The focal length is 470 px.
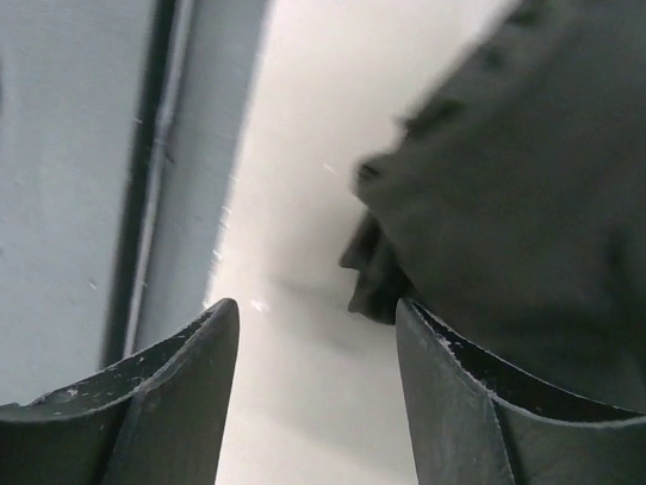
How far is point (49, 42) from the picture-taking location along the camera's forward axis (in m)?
0.171

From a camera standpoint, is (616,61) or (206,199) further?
(206,199)

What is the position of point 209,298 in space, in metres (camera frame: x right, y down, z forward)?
(-0.044, 0.022, 0.182)

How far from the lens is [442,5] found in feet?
0.455

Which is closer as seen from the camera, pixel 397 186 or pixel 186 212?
pixel 397 186

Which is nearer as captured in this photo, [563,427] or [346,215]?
[563,427]

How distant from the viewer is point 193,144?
184 millimetres

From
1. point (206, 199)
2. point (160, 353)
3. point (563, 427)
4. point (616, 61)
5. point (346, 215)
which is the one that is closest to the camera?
point (563, 427)

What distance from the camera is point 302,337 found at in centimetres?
17.5

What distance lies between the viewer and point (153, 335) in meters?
0.207

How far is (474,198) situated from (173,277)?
0.129 metres

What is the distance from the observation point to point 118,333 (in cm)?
20.3

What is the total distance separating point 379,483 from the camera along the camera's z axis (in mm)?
180

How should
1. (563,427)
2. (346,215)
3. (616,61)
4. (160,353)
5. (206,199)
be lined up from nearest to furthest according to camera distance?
(563,427) → (160,353) → (616,61) → (346,215) → (206,199)

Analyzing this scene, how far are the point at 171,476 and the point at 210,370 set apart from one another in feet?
0.097

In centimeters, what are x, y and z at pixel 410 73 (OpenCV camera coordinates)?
(2.7, -5.3, 14.5)

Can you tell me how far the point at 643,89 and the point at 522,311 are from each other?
2.66 inches

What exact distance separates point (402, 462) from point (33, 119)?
0.193 m

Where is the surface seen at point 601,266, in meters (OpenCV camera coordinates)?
(0.078, 0.007, 0.130)

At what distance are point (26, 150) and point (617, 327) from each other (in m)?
0.217

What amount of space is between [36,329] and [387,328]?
15.4cm

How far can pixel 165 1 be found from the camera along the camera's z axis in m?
0.163

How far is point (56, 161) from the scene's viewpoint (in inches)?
7.18
